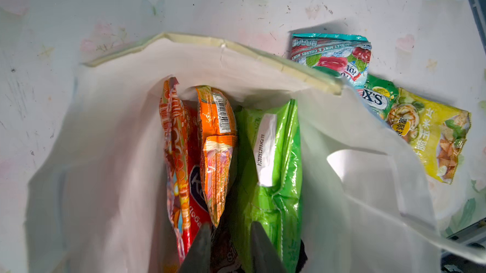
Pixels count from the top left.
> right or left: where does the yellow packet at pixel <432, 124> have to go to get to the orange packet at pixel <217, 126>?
left
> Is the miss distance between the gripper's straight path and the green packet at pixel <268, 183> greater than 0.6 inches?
yep
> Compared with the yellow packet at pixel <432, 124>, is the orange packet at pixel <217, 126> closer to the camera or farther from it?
closer
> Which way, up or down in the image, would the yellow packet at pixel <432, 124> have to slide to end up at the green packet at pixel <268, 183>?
down
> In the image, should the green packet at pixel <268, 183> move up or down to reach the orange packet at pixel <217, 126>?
up
